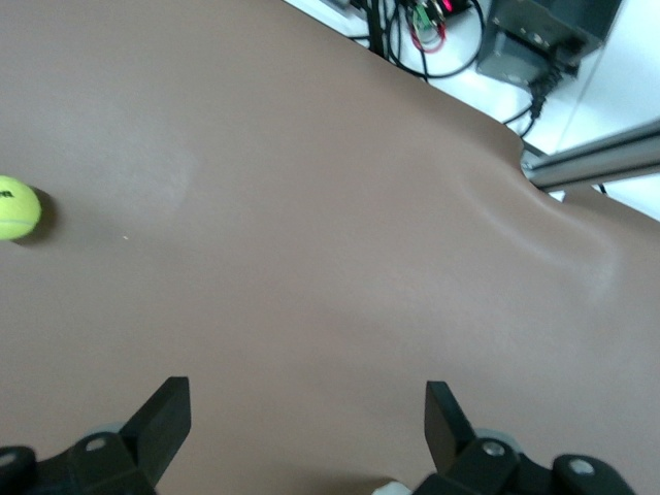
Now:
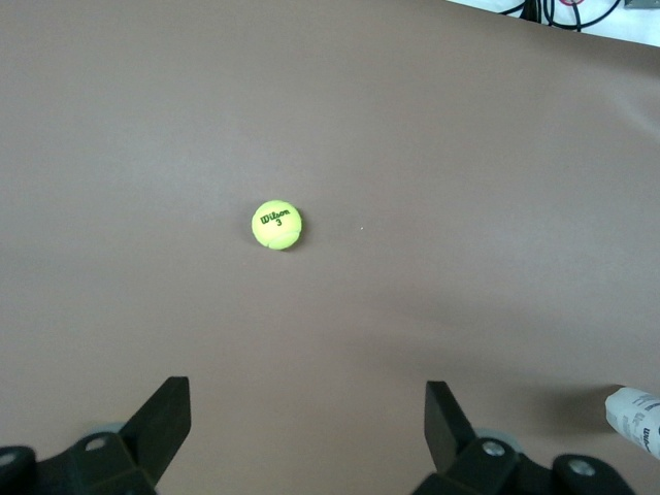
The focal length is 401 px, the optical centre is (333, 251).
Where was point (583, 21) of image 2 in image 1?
[431, 71]
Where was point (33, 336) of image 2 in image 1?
out of view
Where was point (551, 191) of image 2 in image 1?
[359, 246]
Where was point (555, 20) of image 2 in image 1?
[402, 61]
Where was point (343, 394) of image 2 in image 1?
[52, 439]
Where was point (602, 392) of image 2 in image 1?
[369, 483]
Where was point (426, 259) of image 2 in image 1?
[196, 292]
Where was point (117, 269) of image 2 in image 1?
out of view
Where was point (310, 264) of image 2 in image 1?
[48, 267]
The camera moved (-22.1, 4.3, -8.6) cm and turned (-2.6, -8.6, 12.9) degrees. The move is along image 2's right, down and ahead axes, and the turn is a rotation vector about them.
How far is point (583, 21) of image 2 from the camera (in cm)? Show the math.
In image 1: (431, 71)
Lens distortion: small
With the camera's turn undone = (431, 71) rotated by (2.6, 8.6, -12.9) degrees = (452, 15)
Disparity in x = 452 - 583 = -131 px
Pixels from centre = 452 - 333 = 119 px
Depth = (focal length · move right - pixels from centre · move ahead) / disparity = (401 · (-22.1) - 119 · (-8.6)) / (-131) = (-8862.1 - (-1023.4)) / (-131) = -7838.7 / (-131) = 59.8 cm
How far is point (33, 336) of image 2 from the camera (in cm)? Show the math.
In image 1: out of view, so can't triangulate
Estimated depth ≈ 60.7 cm
